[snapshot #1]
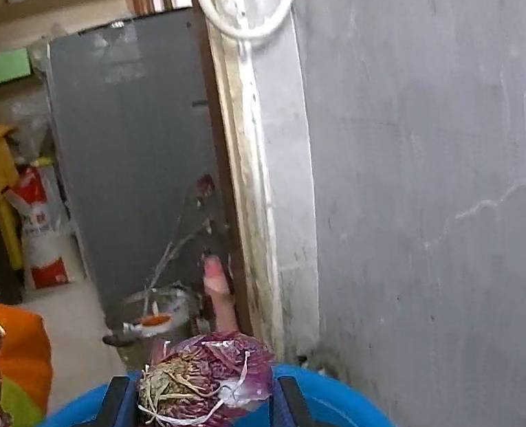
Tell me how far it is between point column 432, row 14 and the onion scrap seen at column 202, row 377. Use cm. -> About 50.1 centimetres.
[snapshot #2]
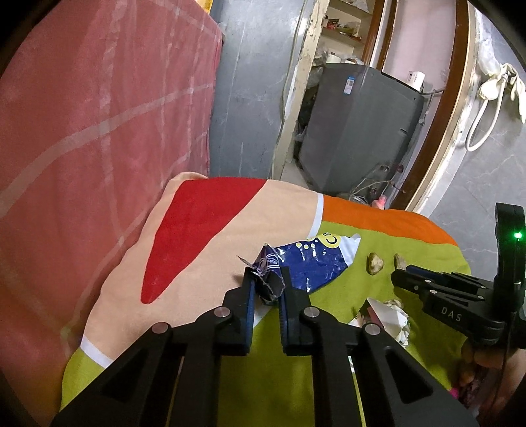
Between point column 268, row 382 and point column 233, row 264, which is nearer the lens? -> It looks like point column 268, row 382 is nearer.
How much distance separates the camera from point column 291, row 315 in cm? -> Roughly 7.7 centimetres from the viewpoint.
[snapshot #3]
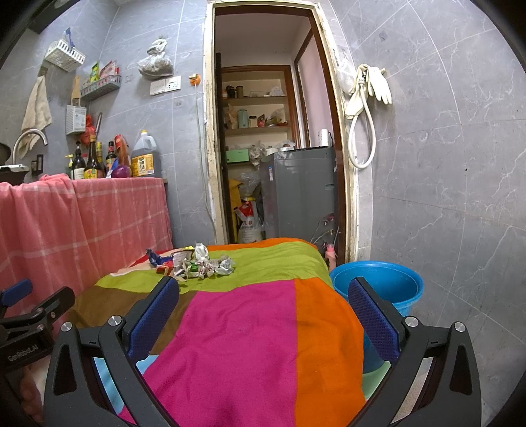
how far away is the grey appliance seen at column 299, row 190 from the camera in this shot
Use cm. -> 135.7 centimetres.
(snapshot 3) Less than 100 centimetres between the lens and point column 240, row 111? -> No.
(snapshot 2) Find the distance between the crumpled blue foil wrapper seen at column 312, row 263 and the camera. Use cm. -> I'd say 15.1 centimetres.
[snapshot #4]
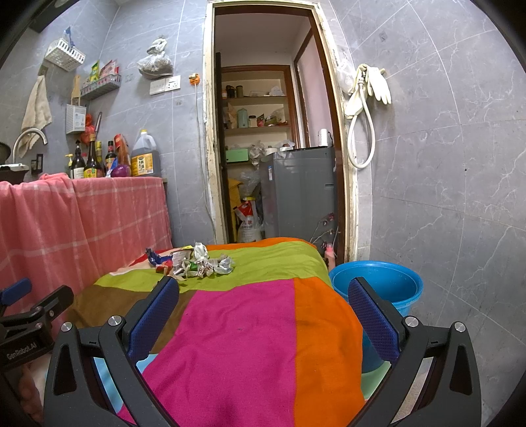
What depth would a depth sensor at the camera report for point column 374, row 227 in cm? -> Looks like 101.3 centimetres.
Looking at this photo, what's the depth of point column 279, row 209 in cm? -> 136.1 centimetres or so.
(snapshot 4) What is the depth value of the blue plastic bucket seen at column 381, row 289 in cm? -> Its depth is about 53.8 centimetres.
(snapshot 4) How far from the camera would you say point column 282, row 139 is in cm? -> The depth is 223.6 centimetres.
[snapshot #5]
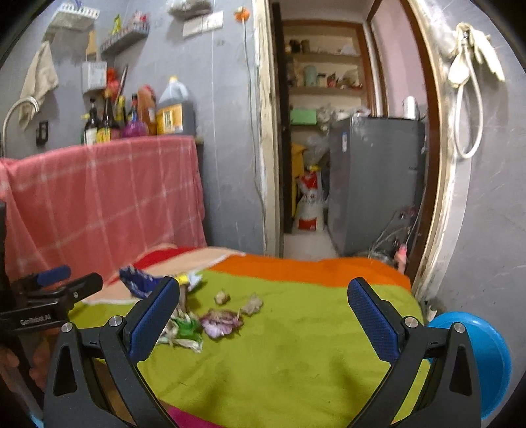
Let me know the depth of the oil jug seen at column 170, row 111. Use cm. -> Approximately 56.4 centimetres.
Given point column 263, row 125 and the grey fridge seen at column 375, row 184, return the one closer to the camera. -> Closer: point column 263, row 125
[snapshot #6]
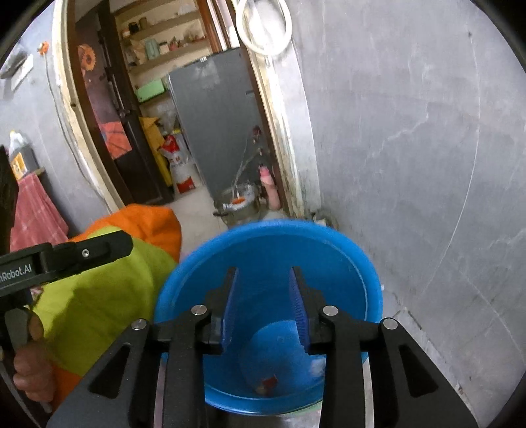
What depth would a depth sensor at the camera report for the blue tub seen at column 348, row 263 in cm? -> About 23.7 centimetres.
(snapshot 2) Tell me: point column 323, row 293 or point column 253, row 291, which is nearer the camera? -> Point column 253, row 291, I think.
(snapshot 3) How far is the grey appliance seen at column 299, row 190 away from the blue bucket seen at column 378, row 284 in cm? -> They're about 91.3 centimetres apart.
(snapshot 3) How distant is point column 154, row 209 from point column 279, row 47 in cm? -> About 238.0 centimetres.
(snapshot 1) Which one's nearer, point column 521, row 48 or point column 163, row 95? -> That would be point column 521, row 48.
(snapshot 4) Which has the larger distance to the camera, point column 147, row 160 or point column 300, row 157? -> Point column 300, row 157 lies farther out.
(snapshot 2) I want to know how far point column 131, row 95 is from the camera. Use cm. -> The depth is 10.8 centimetres.
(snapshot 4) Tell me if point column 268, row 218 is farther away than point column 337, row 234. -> Yes.
